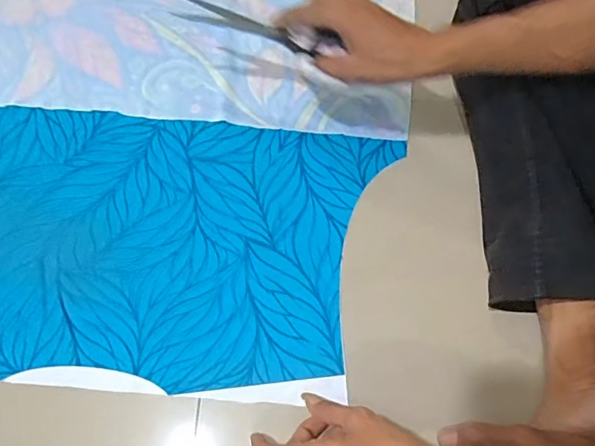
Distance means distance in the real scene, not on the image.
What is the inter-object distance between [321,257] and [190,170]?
16.8cm

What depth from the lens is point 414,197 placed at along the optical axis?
52.1 cm

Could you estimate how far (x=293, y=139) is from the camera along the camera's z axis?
57.1cm

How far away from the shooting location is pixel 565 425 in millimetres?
379

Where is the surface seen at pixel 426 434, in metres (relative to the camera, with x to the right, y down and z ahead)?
(0.115, 0.187, 0.421)

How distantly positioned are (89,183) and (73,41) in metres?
0.189

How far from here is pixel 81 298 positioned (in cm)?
51.6

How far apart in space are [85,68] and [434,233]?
0.433 metres

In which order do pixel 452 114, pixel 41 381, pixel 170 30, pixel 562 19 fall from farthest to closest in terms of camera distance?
pixel 170 30 > pixel 452 114 > pixel 41 381 > pixel 562 19

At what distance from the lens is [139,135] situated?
594 millimetres

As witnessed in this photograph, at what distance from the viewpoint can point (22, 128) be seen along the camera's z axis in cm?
61.1

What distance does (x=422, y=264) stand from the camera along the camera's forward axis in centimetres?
49.6

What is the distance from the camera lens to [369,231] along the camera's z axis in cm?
50.5

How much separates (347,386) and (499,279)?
0.171 meters

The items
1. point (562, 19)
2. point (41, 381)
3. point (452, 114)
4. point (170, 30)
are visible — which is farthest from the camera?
point (170, 30)

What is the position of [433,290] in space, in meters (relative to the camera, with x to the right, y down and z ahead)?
(0.135, 0.067, 0.487)

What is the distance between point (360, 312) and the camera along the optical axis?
0.483m

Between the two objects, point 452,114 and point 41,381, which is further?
point 452,114

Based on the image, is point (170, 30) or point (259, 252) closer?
point (259, 252)

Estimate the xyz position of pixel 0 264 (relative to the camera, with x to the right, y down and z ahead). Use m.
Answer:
(-0.295, 0.046, 0.541)

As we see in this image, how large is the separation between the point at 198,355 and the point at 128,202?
0.183 metres

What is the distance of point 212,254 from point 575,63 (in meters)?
0.363

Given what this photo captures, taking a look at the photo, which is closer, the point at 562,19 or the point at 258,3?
the point at 562,19
